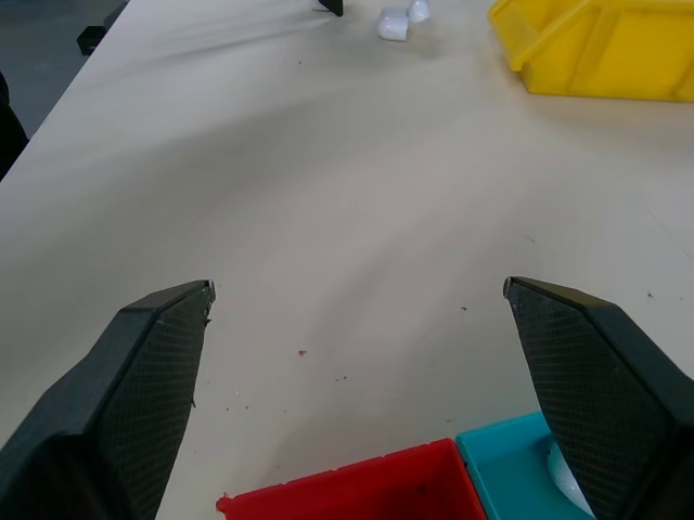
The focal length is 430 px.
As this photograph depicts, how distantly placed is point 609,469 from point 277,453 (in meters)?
0.126

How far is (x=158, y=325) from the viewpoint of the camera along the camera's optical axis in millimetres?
73

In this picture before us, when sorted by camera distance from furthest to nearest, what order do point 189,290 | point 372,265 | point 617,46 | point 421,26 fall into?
point 421,26 > point 617,46 > point 372,265 > point 189,290

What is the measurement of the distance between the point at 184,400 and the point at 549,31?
1.255 ft

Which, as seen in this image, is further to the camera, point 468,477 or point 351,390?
point 351,390

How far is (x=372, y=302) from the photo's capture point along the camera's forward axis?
22.1cm

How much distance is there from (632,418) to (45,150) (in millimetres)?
386

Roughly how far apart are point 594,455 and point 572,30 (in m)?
0.368

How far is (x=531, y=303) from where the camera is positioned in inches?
3.71

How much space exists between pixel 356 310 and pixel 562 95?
1.008 feet

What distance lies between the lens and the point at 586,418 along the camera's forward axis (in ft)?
0.239

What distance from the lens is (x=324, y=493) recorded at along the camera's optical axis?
0.130 m

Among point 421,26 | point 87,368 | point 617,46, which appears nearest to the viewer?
point 87,368

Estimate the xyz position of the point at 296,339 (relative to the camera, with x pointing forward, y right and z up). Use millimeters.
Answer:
(205, -21, -37)

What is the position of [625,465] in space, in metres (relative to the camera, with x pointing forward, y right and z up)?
(0.064, 0.043, -0.031)

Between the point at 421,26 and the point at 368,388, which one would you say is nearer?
the point at 368,388

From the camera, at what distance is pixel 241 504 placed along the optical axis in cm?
11.4

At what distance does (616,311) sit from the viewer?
0.242 feet

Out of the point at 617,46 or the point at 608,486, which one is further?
the point at 617,46

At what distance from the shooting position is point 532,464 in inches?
5.98

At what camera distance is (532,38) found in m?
0.351

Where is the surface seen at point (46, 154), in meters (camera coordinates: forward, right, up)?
(0.317, -0.219, 0.080)
